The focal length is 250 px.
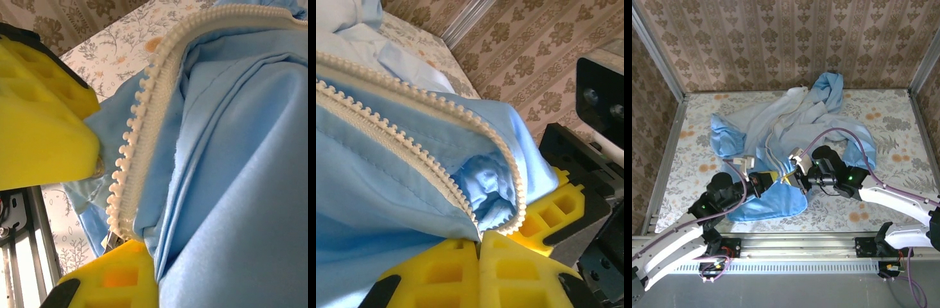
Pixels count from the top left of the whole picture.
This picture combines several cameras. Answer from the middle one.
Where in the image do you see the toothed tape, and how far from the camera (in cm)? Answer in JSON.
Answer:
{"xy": [396, 138], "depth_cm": 7.8}

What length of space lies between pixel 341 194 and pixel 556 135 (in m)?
0.132

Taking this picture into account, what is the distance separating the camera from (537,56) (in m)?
0.734

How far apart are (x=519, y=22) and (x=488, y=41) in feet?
0.378

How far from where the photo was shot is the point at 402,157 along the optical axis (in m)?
0.080

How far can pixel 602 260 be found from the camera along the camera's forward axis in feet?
0.487

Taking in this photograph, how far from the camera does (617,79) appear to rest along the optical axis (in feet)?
0.338

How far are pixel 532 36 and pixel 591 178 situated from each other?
2.343ft

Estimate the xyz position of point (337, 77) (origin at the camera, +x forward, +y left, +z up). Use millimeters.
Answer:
(81, 43, 24)

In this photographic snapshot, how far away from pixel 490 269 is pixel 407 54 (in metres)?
0.430

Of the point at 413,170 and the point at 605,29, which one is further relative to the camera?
the point at 605,29

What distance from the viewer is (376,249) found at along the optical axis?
0.091 meters

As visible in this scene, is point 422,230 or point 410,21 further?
point 410,21

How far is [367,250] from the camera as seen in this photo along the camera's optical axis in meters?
0.091

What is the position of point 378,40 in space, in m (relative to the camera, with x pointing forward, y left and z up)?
(0.418, 0.153, 0.189)

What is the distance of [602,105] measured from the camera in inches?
4.62

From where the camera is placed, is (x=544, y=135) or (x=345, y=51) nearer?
(x=544, y=135)

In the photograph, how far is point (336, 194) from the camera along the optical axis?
0.084m
